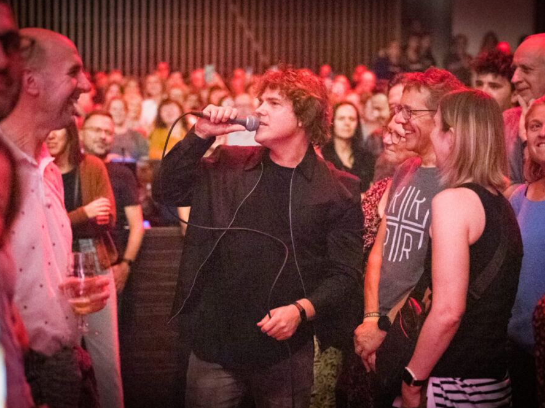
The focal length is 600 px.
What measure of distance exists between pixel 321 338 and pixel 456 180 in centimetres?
83

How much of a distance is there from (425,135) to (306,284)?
73 cm

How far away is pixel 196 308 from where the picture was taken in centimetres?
221

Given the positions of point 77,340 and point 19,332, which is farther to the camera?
point 77,340

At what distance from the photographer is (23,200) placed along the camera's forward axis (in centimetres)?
168

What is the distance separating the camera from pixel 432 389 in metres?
1.79

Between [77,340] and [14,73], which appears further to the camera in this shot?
[77,340]

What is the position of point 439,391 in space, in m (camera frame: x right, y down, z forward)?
(0.49, 0.55, 1.77)

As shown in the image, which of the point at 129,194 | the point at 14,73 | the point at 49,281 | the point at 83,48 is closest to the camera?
the point at 14,73

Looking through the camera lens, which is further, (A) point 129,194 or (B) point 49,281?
(A) point 129,194

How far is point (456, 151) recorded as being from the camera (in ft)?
5.98

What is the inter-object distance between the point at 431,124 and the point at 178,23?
34.3 ft

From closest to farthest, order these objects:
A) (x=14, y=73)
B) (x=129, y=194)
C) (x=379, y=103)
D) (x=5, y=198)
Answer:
1. (x=5, y=198)
2. (x=14, y=73)
3. (x=129, y=194)
4. (x=379, y=103)

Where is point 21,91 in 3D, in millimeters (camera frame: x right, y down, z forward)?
(-712, -321, 1729)

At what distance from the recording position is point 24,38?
176cm

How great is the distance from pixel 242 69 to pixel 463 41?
494cm

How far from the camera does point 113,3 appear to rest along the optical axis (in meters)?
11.8

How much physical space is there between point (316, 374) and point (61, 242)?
1.35m

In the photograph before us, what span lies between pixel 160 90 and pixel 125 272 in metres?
4.95

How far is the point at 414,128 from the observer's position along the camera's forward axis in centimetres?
231

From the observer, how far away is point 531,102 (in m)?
2.98

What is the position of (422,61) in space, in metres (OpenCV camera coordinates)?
(2.19, -2.09, 8.80)

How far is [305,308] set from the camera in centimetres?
211
